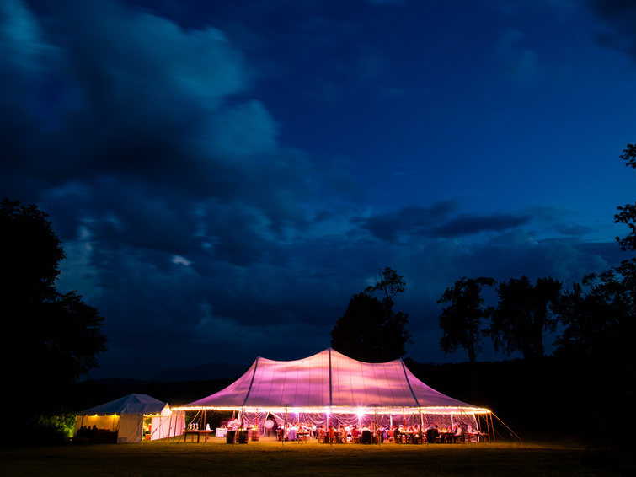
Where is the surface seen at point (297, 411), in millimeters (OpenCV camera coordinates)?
(-797, 6887, 19555)

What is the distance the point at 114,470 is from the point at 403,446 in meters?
11.2

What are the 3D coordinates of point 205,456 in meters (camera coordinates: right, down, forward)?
(-3.15, 6.13, 13.90)

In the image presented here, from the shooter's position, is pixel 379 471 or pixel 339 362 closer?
pixel 379 471

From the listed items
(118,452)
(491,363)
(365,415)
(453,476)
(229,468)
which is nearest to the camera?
(453,476)

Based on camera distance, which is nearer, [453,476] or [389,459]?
[453,476]

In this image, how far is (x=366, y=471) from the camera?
32.6 ft

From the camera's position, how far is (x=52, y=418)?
24162 mm

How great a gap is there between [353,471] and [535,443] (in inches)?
516

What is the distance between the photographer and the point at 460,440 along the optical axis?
68.2 ft

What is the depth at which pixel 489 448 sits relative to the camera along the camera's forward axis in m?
16.4

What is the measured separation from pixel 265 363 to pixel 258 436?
335 centimetres

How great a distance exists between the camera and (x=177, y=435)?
89.9 ft

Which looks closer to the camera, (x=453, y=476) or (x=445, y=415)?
(x=453, y=476)

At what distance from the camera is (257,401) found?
20.0 m

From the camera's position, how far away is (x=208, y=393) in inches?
2413

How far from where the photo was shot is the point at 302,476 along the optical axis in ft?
29.5

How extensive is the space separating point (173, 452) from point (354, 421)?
9983mm

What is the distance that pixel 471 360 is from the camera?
1284 inches

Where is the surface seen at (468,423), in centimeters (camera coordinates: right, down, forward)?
(687, 843, 2221)

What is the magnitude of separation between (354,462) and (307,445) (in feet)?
23.8

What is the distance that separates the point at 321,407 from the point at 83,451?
27.7ft

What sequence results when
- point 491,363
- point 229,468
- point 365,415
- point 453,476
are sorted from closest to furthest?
point 453,476 → point 229,468 → point 365,415 → point 491,363
